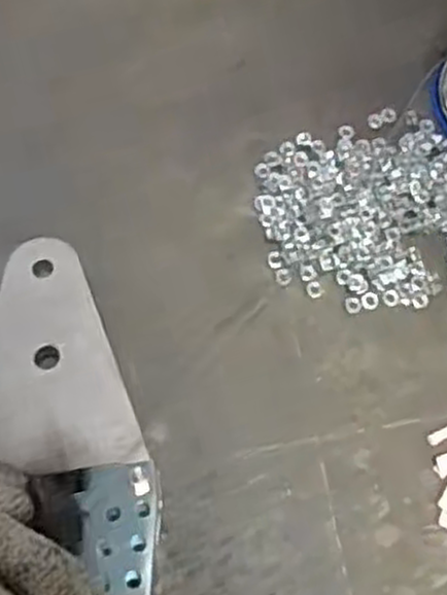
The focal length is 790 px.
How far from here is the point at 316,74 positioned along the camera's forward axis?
1.182ft

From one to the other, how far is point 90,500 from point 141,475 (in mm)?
19

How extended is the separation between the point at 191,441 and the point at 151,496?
0.038m

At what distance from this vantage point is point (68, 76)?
35.6cm

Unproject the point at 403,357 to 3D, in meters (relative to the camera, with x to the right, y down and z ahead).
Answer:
(0.073, 0.023, 0.327)

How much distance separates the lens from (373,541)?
0.308m

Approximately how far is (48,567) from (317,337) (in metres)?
0.171

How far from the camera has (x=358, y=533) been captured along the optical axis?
30.8cm

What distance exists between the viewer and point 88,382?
298mm

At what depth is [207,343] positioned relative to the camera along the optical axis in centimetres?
32.6

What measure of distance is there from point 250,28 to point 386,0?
7.2 centimetres

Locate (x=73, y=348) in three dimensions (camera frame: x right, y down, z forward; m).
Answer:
(-0.057, 0.018, 0.302)

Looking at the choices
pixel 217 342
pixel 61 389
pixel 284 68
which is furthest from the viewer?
pixel 284 68

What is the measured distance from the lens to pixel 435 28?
372mm

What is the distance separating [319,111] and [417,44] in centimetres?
6.2

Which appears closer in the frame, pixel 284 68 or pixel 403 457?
pixel 403 457

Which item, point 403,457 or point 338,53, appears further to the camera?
point 338,53

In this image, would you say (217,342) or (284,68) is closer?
(217,342)

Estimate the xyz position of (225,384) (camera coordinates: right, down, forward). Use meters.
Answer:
(0.001, 0.034, 0.322)

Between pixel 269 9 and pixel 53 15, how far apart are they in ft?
0.340

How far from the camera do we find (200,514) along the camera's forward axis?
0.998 feet

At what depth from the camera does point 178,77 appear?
1.166 ft

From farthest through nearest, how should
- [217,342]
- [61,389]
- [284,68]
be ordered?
1. [284,68]
2. [217,342]
3. [61,389]
